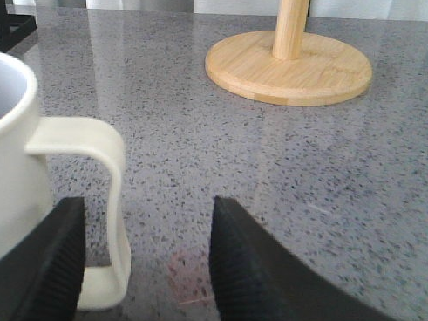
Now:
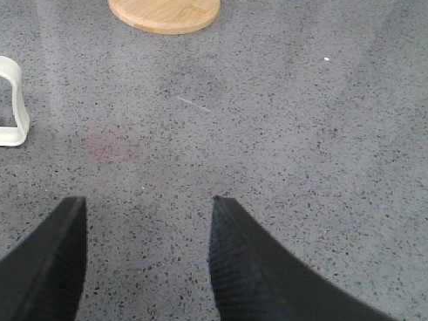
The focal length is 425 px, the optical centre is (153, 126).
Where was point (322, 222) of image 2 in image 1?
out of view
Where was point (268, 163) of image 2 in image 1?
out of view
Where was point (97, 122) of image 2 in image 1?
hidden
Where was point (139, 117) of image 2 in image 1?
[321, 238]
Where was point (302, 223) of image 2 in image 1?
out of view
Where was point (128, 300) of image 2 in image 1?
out of view
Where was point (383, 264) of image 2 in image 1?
out of view
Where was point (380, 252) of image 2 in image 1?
out of view
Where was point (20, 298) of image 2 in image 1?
on the gripper
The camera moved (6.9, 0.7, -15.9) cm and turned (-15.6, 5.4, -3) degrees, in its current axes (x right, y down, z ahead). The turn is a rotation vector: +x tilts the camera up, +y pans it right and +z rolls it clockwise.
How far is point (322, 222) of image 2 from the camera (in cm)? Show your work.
In image 1: out of view, so can't triangulate
Estimated depth ≈ 31.3 cm
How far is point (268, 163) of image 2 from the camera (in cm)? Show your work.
In image 1: out of view, so can't triangulate
Estimated depth ≈ 34.6 cm
